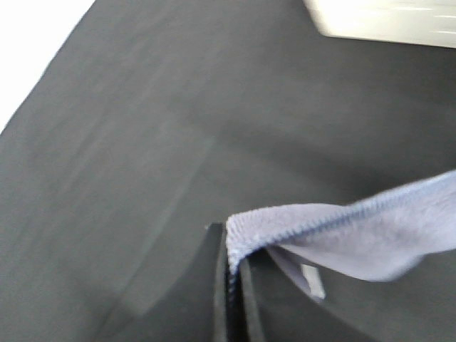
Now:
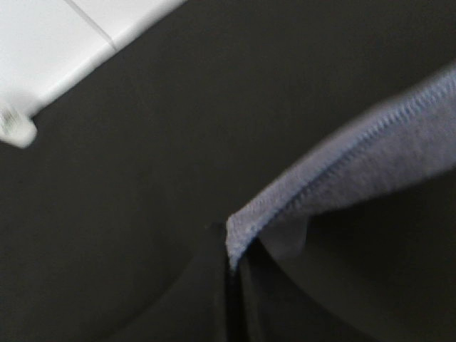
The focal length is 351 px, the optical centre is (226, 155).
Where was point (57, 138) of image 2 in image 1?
out of view
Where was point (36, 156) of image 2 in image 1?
out of view
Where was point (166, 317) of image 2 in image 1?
on the gripper
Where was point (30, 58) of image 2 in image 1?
out of view
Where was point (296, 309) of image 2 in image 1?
on the gripper
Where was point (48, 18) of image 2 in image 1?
out of view
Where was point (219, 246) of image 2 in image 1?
on the gripper
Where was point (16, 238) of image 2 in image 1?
out of view
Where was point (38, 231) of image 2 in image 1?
out of view
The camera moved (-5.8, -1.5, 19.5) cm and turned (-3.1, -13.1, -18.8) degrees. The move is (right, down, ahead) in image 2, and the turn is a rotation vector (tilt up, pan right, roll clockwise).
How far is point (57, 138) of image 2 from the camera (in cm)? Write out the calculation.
In image 1: out of view, so can't triangulate
Depth ≈ 54.9 cm
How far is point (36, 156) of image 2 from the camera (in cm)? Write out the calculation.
In image 1: out of view, so can't triangulate
Depth ≈ 55.3 cm
